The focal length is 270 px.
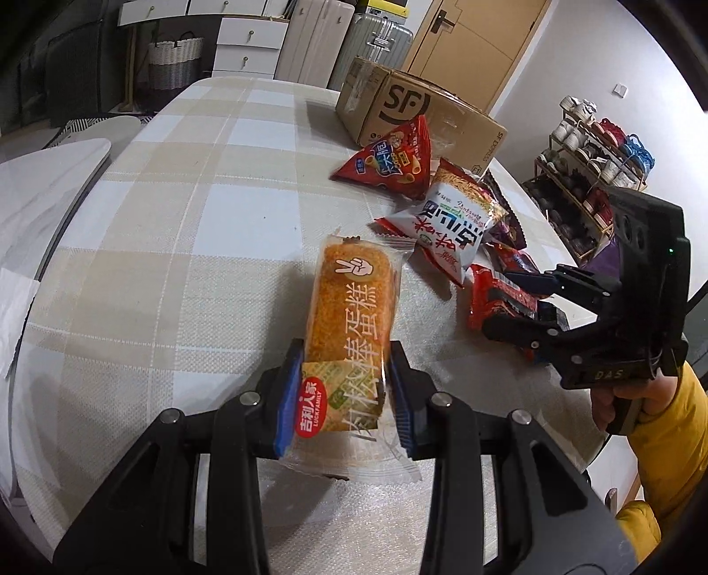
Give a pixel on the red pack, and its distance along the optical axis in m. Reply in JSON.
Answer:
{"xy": [491, 297], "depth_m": 0.219}

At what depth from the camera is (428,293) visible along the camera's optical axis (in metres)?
0.228

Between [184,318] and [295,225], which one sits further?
[295,225]

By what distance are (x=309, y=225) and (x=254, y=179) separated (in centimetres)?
8.0

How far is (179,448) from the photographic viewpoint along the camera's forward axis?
0.053 metres

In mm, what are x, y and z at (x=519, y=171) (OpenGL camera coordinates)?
(1680, 1059, -2178)

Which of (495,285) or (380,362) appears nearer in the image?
(380,362)

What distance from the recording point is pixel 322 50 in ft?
4.078

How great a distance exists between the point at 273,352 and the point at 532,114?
312.7 centimetres

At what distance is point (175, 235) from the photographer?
0.573 feet

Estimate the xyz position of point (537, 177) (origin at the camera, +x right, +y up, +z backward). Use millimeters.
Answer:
(1637, 875, -1843)

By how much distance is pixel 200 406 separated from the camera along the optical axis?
0.385ft

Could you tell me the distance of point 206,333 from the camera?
5.67 inches

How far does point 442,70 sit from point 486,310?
2.826m

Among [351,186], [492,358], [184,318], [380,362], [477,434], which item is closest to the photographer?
[477,434]

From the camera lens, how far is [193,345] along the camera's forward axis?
136mm

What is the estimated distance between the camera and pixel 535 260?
36.4 centimetres

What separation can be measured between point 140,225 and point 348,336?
0.621 ft
